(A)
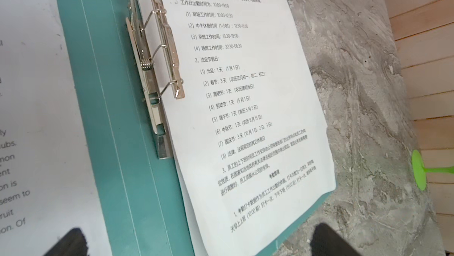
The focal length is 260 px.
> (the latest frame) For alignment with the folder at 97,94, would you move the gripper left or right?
Left
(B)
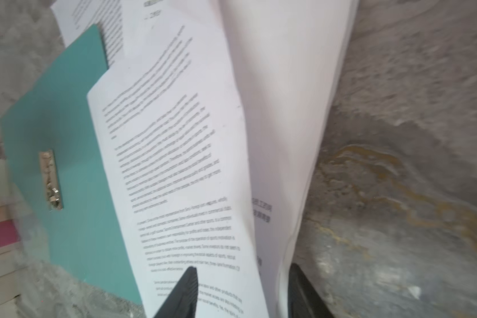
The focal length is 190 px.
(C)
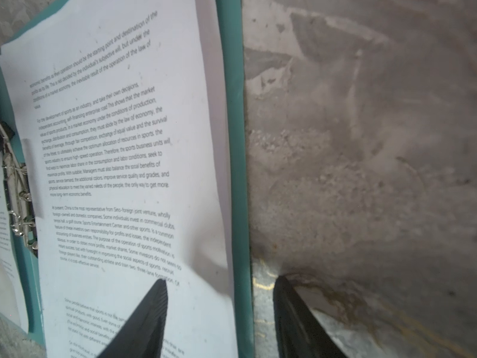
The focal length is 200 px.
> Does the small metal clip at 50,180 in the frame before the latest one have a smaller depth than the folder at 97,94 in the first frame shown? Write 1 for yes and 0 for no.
0
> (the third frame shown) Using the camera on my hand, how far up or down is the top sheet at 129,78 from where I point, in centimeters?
Up: 8.2 centimetres
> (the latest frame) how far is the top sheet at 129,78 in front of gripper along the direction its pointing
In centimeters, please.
Approximately 7.1 centimetres
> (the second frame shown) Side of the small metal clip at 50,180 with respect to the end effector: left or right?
Left
